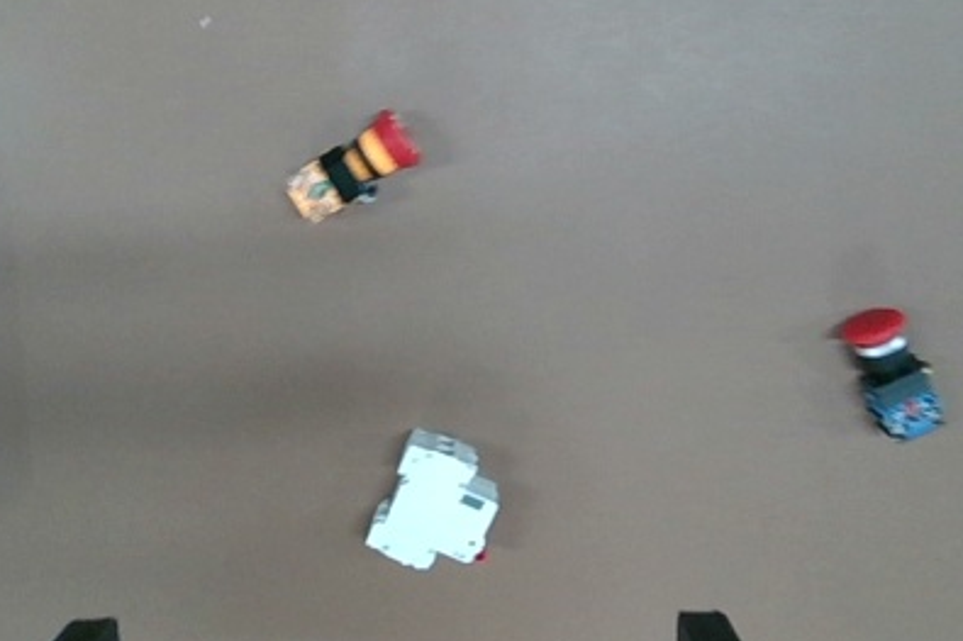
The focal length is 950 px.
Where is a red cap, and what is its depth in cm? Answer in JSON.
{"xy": [871, 327], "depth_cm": 57.2}
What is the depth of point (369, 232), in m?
0.592
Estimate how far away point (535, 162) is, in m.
0.582
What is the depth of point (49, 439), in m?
0.622
